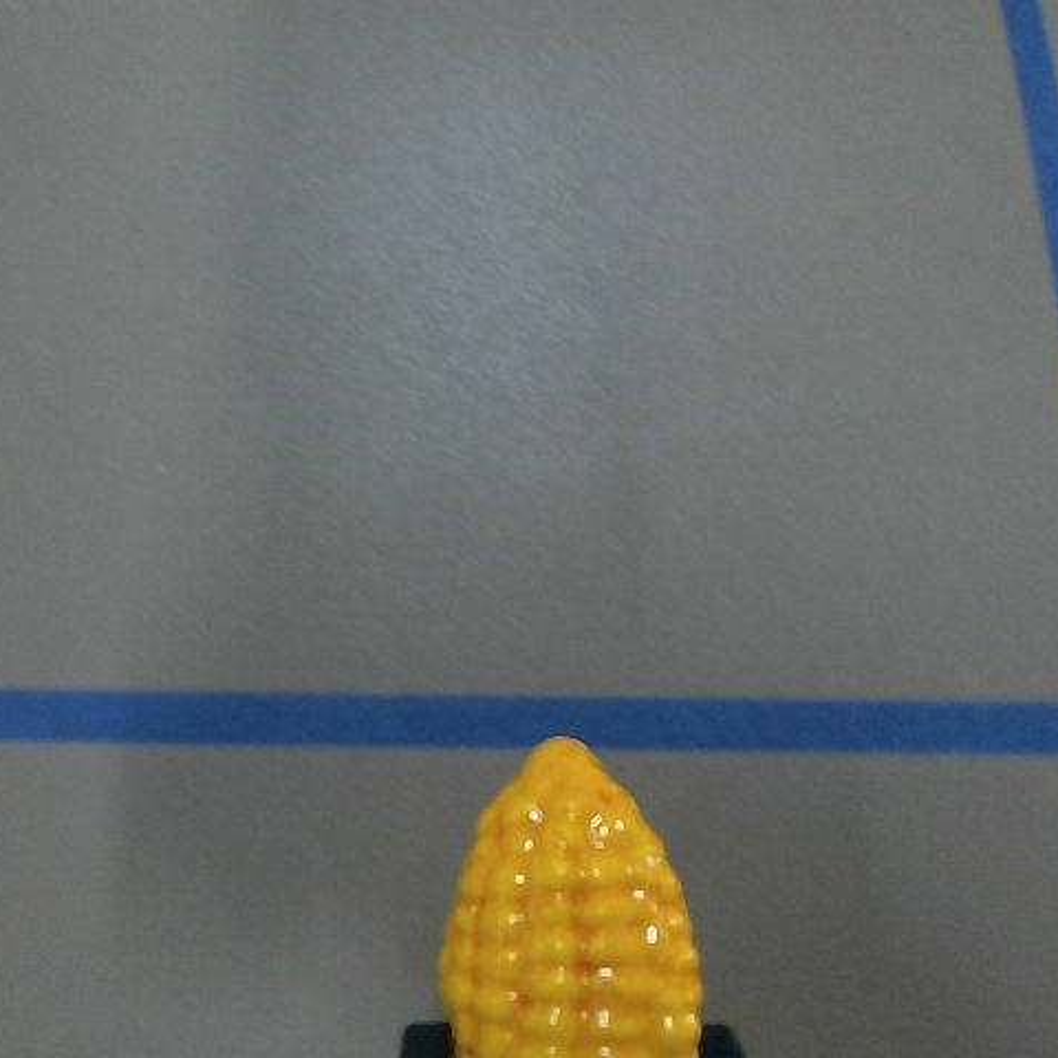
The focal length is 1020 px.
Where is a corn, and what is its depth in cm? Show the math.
Position in the image: (569, 959)
Opposite edges: (457, 898), (682, 898)
Size in pixels = 682 - 457 = 225 px
True size: about 3.2 cm
Distance = focal length * true size / size in pixels = 1020 * 3.2 / 225 = 14.5 cm
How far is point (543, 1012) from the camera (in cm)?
13.4
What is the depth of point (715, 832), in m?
0.192
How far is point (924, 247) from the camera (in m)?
0.226
